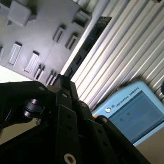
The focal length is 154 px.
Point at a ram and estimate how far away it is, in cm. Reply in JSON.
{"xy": [86, 46], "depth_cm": 16.0}
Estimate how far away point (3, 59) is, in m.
0.392
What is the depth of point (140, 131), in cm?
50.2
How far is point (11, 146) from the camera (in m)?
0.067
